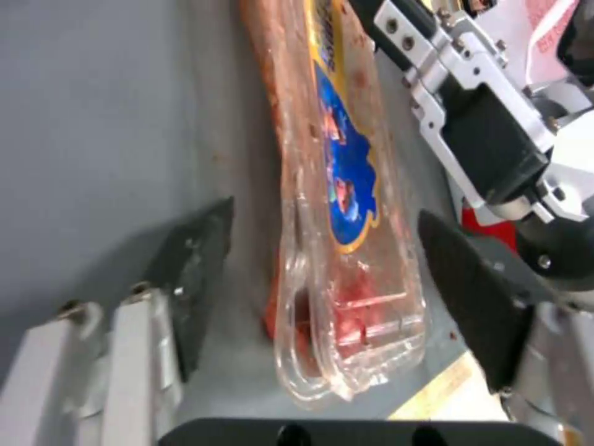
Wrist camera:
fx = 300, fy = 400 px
What distance separates the surface at (541,186) from the camera?
Options: 6.6 centimetres | 28.3 centimetres | 13.6 centimetres | 3.2 centimetres

13.6 centimetres

distance the surface at (224,297) and the surface at (532,159)
Options: 13.7 centimetres | 19.1 centimetres

13.7 centimetres

From the viewpoint of this shot, is the surface at (123,23) under 5.3 centimetres away?
Options: No | Yes

No

Depth reading at the surface at (224,297)?
Options: 5.7 centimetres | 58.7 centimetres | 12.4 centimetres | 27.0 centimetres

12.4 centimetres

